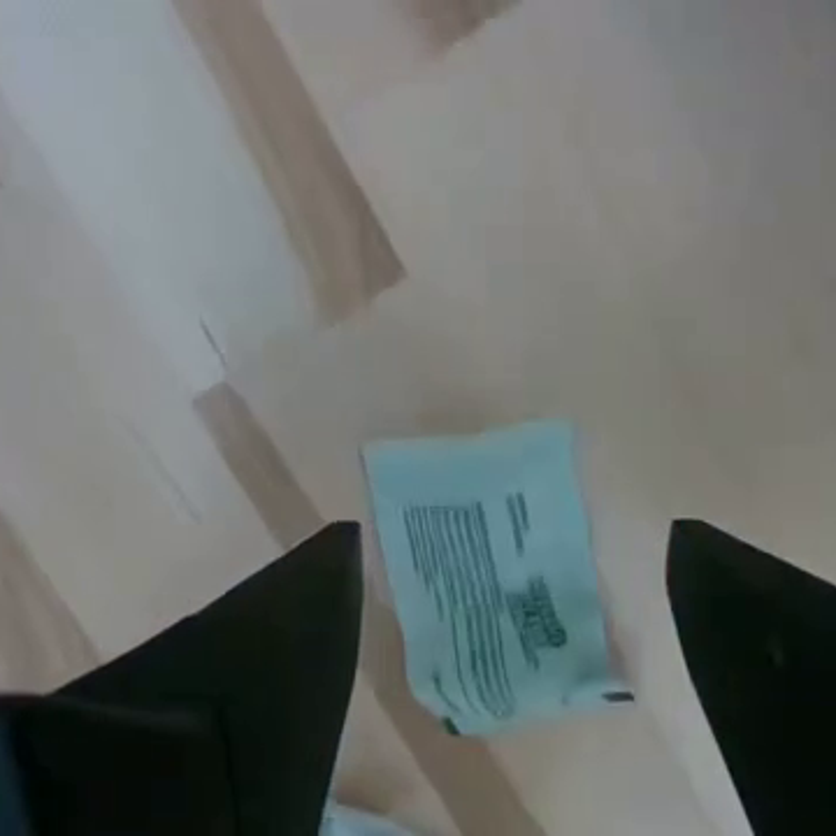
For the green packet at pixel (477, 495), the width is 3.3 cm.
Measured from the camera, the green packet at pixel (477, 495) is 11.9 cm away.
